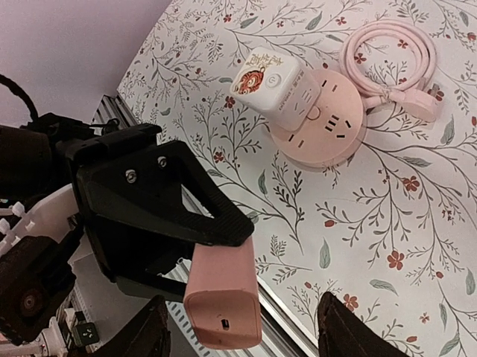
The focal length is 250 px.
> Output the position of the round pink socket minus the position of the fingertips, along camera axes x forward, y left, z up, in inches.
(5.5, -3.0, 4.1)
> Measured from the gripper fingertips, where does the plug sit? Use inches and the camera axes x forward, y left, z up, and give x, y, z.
(-0.5, 0.3, 0.4)
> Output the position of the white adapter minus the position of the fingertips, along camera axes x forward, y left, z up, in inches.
(4.1, -0.9, 5.2)
